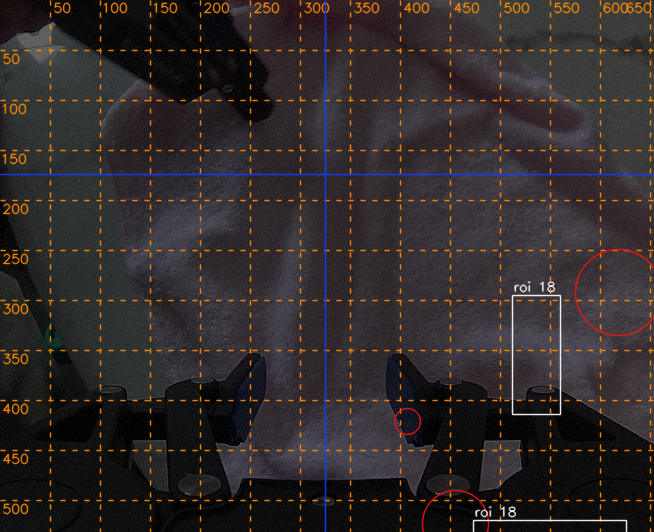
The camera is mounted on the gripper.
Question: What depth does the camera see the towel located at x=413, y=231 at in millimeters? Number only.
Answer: 210

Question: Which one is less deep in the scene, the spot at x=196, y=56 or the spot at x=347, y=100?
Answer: spot at x=196, y=56

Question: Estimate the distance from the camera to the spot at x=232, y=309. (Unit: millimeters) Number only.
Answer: 200

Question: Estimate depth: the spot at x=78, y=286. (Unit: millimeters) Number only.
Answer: 227

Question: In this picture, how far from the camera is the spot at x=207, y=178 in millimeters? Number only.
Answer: 220

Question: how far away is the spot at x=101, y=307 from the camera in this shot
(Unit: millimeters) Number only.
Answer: 223

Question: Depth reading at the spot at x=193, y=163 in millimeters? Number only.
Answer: 223

